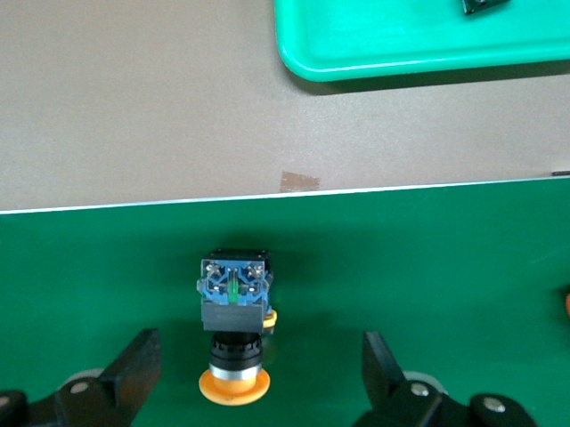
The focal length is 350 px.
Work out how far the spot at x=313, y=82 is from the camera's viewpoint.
Its depth is about 257 millimetres.
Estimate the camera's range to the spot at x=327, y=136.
Around 260 millimetres.
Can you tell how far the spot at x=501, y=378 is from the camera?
Looks like 196 millimetres.
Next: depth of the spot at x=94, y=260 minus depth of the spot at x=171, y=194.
Depth difference is -65 millimetres.
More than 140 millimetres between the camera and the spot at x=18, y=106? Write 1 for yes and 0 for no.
1
